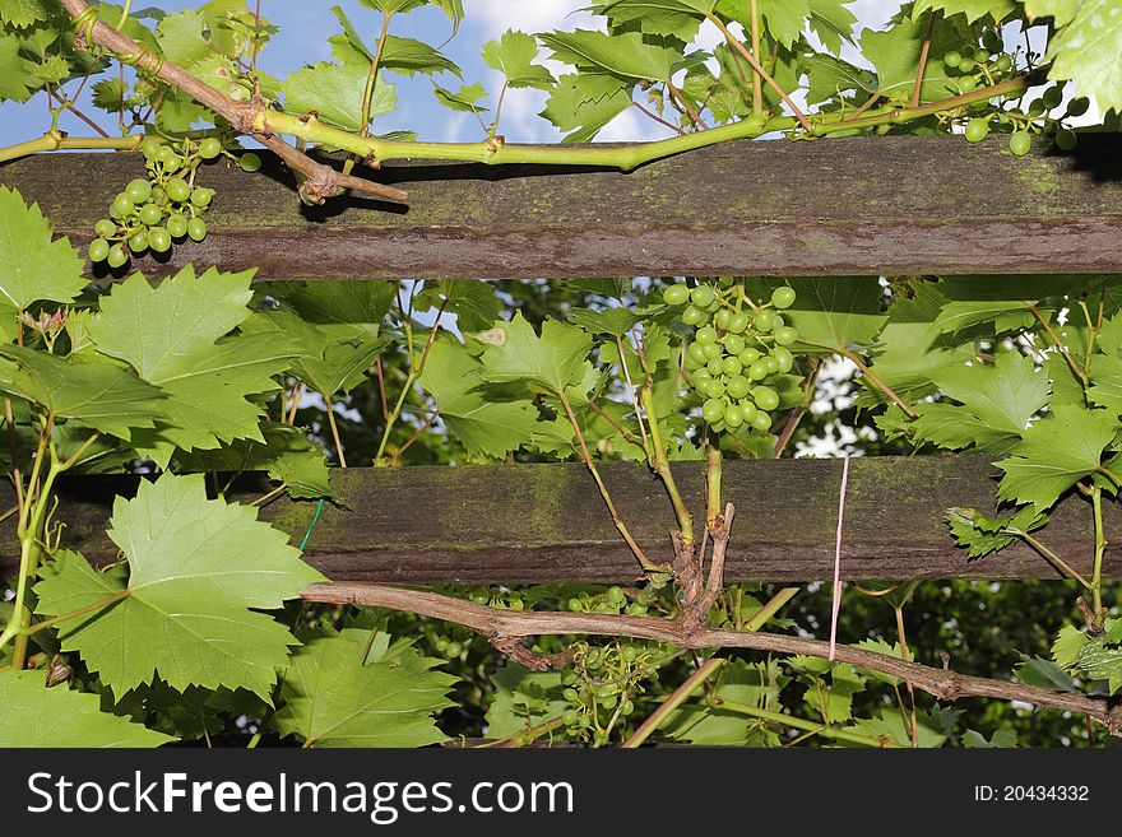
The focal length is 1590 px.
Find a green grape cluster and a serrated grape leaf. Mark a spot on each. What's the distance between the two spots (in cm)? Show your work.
Green grape cluster: at (157, 203), depth ≈ 90.6 cm
Serrated grape leaf: at (181, 594), depth ≈ 87.6 cm
Offset across the image ≈ 22.1 cm
Depth offset = 90.6 - 87.6 = 3.0 cm
Total distance = sqrt(offset across the image^2 + depth offset^2) = sqrt(22.1^2 + 3.0^2) = 22.3 cm
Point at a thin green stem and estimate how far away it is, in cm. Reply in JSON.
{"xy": [673, 701], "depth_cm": 114.0}
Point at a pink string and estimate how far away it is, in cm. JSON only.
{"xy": [838, 561], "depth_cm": 103.8}
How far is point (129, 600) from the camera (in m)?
0.881
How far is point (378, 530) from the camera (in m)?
1.074
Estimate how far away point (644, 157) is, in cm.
89.0
